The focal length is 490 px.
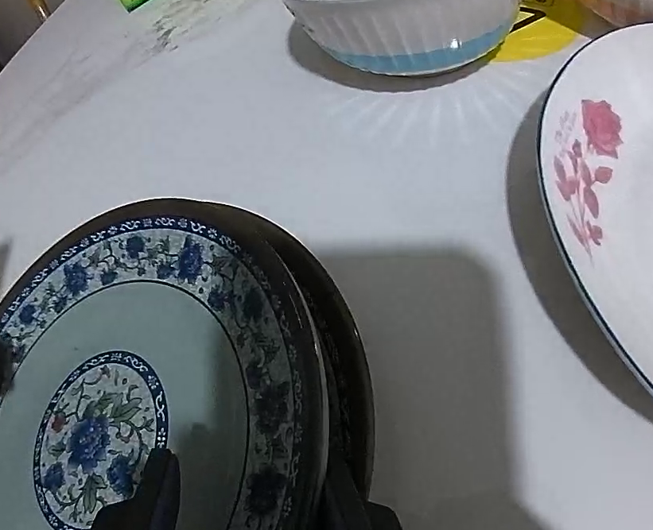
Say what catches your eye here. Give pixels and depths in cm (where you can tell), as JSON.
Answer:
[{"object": "pink rose", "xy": [601, 129], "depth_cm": 15.5}, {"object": "blue band", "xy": [433, 56]}]

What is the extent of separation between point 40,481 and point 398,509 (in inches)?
5.35

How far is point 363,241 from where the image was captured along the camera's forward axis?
7.12 inches

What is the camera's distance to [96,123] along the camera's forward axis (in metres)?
0.307

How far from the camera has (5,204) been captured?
1.009ft

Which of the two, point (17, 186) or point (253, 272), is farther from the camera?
point (17, 186)

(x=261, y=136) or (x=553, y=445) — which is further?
(x=261, y=136)

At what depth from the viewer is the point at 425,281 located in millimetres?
164

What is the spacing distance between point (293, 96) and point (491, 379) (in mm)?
167

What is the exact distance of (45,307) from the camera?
190mm

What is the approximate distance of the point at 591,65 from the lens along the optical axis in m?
0.154

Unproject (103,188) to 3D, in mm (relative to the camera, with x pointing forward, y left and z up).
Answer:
(260, 126, 47)

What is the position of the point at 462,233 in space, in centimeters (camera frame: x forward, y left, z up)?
(16.9, -4.8, 1.2)

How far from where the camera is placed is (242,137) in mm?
236

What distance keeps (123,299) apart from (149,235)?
0.027 meters

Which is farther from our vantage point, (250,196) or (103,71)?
(103,71)

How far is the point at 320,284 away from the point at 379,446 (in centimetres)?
5.2

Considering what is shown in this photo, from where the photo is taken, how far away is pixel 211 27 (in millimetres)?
316
